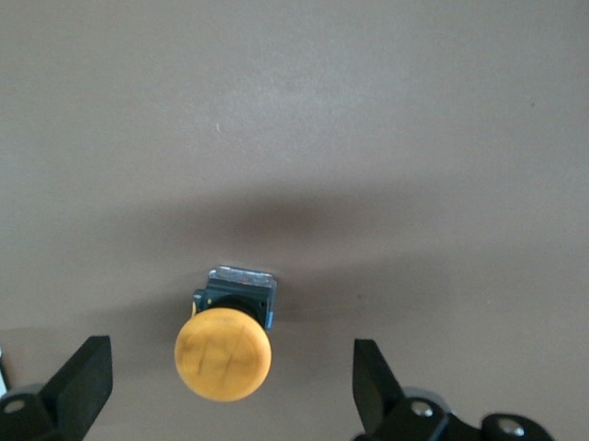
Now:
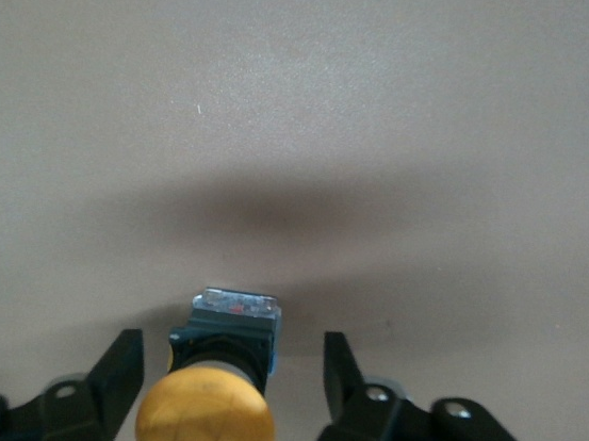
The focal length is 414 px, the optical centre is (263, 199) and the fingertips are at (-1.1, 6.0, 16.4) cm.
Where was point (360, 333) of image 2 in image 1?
[337, 303]
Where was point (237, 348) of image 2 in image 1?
[244, 303]
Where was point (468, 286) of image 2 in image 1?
[421, 270]
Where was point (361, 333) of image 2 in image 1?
[338, 303]
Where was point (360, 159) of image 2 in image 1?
[340, 169]
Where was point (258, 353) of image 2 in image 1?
[259, 308]
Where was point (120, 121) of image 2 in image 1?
[156, 134]
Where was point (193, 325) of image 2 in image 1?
[210, 288]
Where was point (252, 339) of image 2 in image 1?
[255, 299]
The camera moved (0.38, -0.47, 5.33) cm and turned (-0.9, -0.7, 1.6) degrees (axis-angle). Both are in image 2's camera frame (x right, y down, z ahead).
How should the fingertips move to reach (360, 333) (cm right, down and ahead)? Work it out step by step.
In image 1: (337, 303)
Lens distortion: small
With the camera's turn undone = (337, 303) rotated by (0.9, 0.7, -1.6) degrees = (345, 294)
Disparity in y = 294 - 333 = -39 px
Pixels from centre = 294 - 199 = 95 px
Depth = (focal length × move down - pixels from centre × move ahead) / disparity = (414 × (-0.47) - 95 × 5.33) / (-39) = (-194.58 - 506.35) / (-39) = -700.93 / (-39) = 18.0 cm
Right of the camera = (x - centre x) × depth / focal length = (360 - 263) × 18.0 / 414 = 4.2 cm
Down from the camera = (y - centre y) × depth / focal length = (333 - 199) × 18.0 / 414 = 5.8 cm
Offset = (right, down, depth) - fingertips = (4.2, 5.8, 18.0) - (-1.1, 6.0, 16.4) = (5.3, -0.2, 1.6) cm
Between the fingers? no
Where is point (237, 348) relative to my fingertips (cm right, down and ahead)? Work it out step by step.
In image 1: (244, 303)
Lens distortion: small
With the camera's turn undone = (244, 303) rotated by (0.9, 0.7, -1.6) degrees = (252, 296)
Disparity in y = 296 - 348 = -52 px
Pixels from centre = 296 - 199 = 97 px
Depth = (focal length × move down - pixels from centre × move ahead) / disparity = (414 × (-0.47) - 97 × 5.33) / (-52) = (-194.58 - 517.01) / (-52) = -711.59 / (-52) = 13.7 cm
Right of the camera = (x - centre x) × depth / focal length = (237 - 263) × 13.7 / 414 = -0.9 cm
Down from the camera = (y - centre y) × depth / focal length = (348 - 199) × 13.7 / 414 = 4.9 cm
Offset = (right, down, depth) - fingertips = (-0.9, 4.9, 13.7) - (-1.1, 6.0, 16.4) = (0.2, -1.1, -2.7) cm
Between the fingers? maybe
